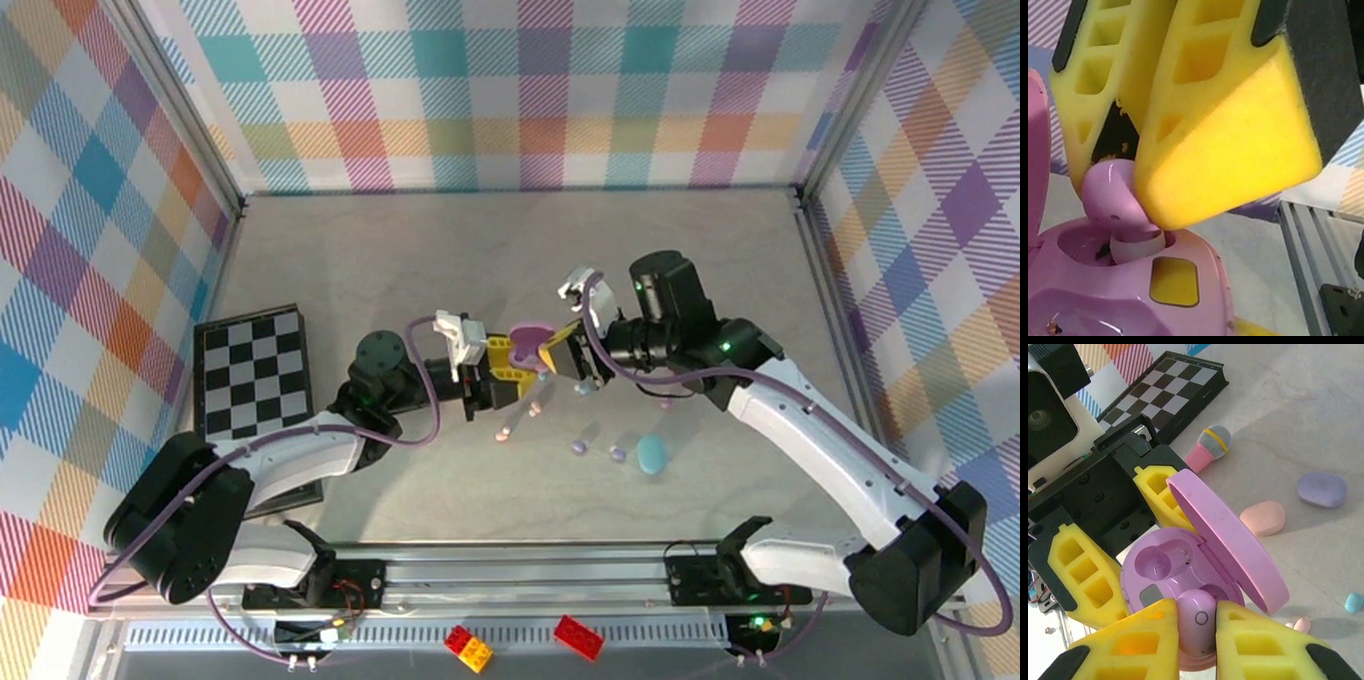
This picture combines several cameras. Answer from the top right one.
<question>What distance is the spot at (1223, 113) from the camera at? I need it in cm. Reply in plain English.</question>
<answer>Relative to the camera, the spot at (1223, 113) sits at a depth of 8.2 centimetres.</answer>
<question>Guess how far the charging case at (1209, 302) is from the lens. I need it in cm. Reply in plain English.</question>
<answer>The camera is separated from the charging case at (1209, 302) by 8.2 centimetres.</answer>
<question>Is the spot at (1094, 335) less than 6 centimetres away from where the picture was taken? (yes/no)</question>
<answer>no</answer>
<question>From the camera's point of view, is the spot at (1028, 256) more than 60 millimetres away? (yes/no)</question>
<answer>yes</answer>
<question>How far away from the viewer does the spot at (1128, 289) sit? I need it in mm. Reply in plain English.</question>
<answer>The distance from the camera to the spot at (1128, 289) is 80 millimetres.</answer>
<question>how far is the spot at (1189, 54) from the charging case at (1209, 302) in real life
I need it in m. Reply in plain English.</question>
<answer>The charging case at (1209, 302) and the spot at (1189, 54) are 0.047 metres apart.</answer>
